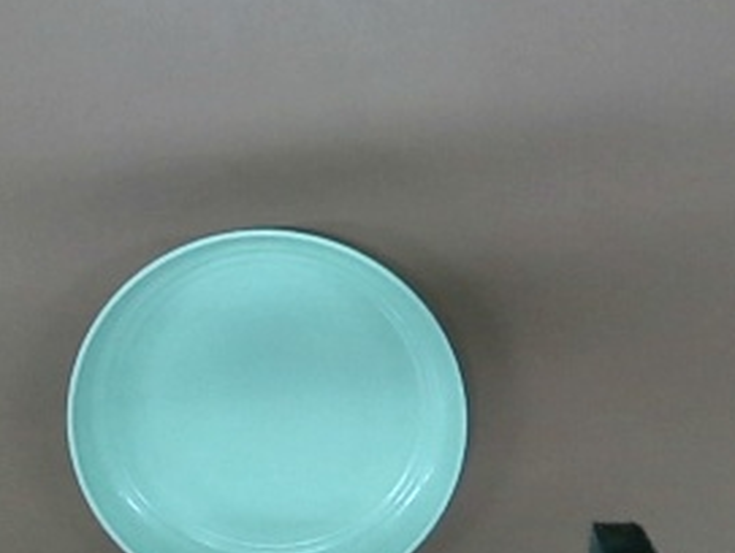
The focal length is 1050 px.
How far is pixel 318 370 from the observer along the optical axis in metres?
0.548

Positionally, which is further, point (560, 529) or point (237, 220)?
point (560, 529)

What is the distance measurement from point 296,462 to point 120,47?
9.09 inches

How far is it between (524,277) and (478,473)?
0.107m

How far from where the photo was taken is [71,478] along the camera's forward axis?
1.865 ft

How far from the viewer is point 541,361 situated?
1.817 feet

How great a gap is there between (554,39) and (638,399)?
0.192 meters

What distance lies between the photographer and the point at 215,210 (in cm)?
53.3

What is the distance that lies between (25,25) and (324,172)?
166 mm

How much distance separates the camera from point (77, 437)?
1.761ft

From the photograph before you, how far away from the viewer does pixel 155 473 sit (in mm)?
559

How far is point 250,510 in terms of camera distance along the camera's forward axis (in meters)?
0.566

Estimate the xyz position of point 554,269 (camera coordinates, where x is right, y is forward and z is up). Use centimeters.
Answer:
(9.5, 54.2, 0.5)

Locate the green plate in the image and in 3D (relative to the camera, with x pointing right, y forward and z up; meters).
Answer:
[264,413], at (-0.053, 0.554, -0.069)

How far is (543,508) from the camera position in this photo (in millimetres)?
573

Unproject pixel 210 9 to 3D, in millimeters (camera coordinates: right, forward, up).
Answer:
(-78, 507, 132)
